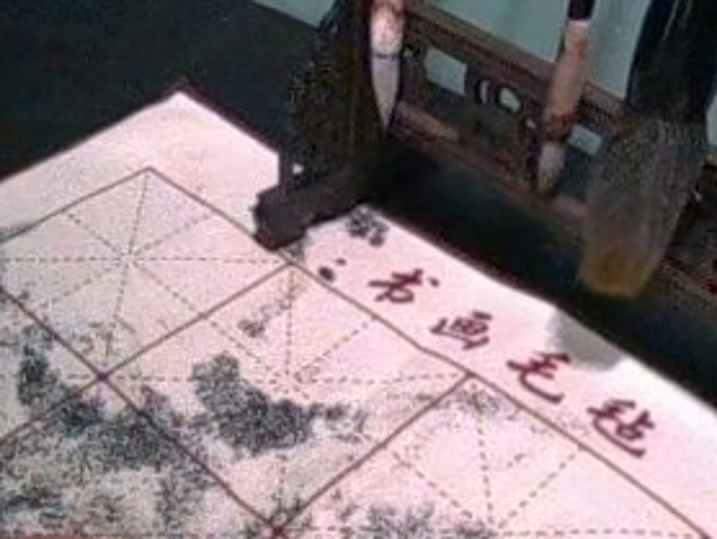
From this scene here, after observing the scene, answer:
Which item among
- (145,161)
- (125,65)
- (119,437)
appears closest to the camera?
(119,437)

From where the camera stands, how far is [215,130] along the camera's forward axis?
0.51 metres

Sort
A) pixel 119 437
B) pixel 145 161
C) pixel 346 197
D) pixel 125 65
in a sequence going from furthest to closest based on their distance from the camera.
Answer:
pixel 125 65 > pixel 145 161 > pixel 346 197 > pixel 119 437

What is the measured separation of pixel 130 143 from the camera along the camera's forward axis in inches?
19.75

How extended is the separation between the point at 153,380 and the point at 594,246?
169 mm

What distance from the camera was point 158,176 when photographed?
1.578 ft

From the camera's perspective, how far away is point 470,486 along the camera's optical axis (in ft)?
1.13

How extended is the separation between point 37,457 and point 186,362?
0.07 metres

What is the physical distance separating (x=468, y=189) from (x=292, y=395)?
0.486 ft

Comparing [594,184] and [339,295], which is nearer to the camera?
[594,184]

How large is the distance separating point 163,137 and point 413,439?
22.7cm

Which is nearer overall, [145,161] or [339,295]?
[339,295]

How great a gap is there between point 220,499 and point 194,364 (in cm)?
6.5

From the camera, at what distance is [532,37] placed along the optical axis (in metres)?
0.50

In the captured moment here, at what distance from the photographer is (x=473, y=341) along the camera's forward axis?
396mm

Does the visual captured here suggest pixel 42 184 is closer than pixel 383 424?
No

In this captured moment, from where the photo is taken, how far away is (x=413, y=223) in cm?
45.6

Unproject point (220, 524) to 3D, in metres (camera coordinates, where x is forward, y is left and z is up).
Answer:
(0.332, 0.046, -0.085)

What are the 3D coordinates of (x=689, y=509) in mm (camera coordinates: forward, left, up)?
(337, -110, -80)

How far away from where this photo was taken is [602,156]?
30.7 cm

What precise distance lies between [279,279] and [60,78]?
0.681ft

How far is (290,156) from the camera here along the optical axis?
425 mm

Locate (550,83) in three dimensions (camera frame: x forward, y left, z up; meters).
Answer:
(0.334, -0.062, 0.060)
